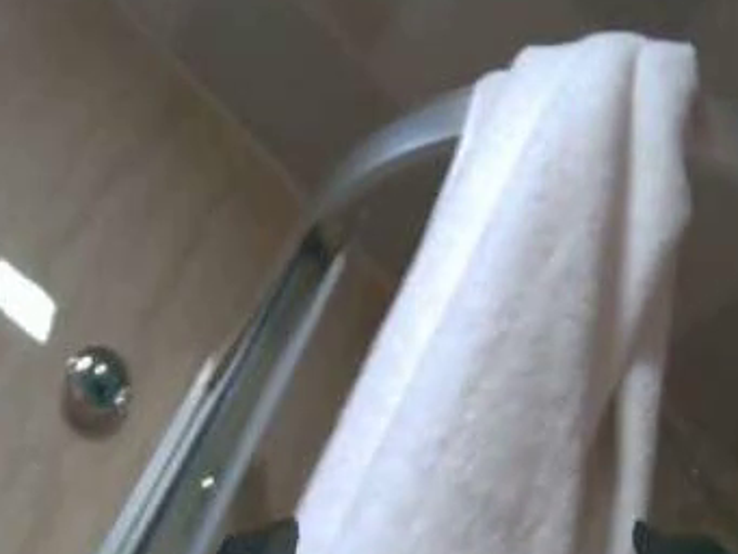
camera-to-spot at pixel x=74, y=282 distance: 112.4 centimeters
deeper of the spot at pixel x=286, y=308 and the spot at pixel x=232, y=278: The spot at pixel x=232, y=278
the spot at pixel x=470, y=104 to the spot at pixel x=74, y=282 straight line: 72.2 centimeters
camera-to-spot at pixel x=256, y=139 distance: 134.6 centimeters
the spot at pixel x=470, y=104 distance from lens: 66.4 centimeters
